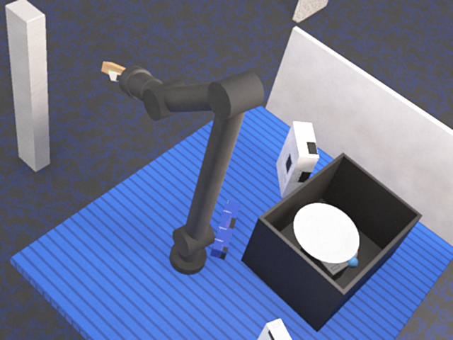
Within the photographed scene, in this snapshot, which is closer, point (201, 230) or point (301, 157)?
point (201, 230)

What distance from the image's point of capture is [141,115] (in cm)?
319.8

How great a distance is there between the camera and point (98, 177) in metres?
2.88

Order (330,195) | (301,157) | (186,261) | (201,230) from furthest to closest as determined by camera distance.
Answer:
(330,195)
(301,157)
(186,261)
(201,230)

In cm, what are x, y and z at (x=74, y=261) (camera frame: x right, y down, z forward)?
(-42.2, 25.5, 166.8)

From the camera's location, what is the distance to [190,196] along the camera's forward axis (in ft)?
6.22

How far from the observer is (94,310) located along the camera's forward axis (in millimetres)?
1587

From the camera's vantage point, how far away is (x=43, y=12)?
11.764ft

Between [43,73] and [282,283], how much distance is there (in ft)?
4.47

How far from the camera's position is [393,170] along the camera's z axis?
88.49 inches

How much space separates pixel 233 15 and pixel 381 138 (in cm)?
203.5

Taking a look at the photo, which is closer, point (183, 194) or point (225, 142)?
point (225, 142)

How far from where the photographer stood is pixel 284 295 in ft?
5.59

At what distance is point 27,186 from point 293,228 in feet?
4.69

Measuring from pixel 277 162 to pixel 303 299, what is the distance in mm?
556

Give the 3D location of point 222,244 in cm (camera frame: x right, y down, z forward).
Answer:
(-1.1, 21.8, 175.3)

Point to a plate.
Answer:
(326, 233)

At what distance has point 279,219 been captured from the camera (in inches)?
69.37
